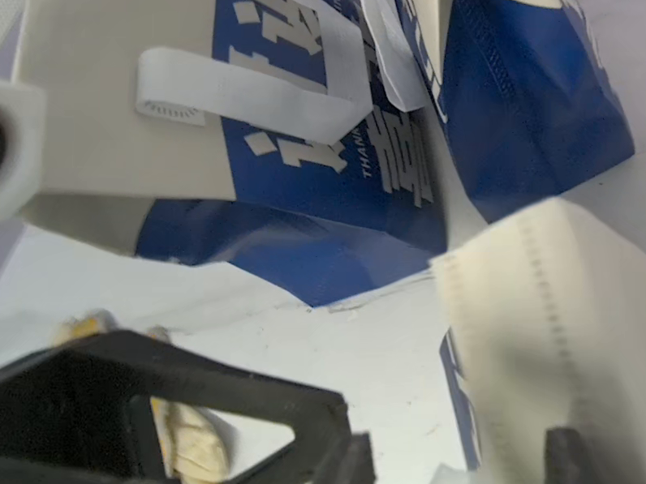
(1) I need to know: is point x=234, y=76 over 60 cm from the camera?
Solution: nope
